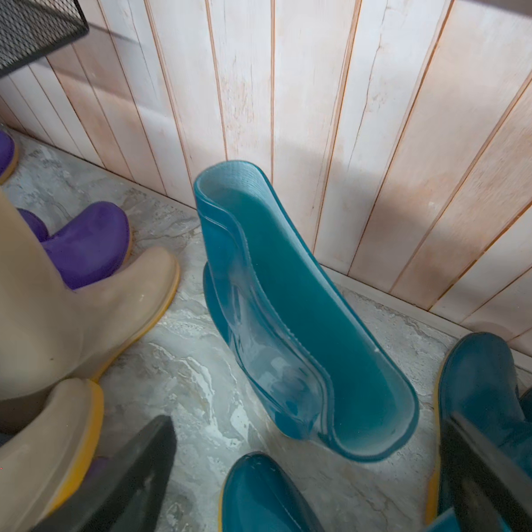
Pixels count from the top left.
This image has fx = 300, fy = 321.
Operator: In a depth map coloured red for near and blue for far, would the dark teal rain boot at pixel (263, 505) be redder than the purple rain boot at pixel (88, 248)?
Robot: Yes.
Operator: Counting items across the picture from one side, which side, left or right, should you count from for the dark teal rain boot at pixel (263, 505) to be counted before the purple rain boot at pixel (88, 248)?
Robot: Right.
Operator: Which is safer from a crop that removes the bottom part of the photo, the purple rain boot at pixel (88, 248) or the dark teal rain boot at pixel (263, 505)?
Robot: The purple rain boot.
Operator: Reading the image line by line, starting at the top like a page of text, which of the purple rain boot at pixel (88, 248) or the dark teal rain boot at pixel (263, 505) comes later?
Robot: The dark teal rain boot.
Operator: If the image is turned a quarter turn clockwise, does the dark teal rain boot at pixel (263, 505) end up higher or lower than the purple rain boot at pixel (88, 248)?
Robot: Lower.
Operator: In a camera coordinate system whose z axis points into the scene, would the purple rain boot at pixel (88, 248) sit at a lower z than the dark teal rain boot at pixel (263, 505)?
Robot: No.
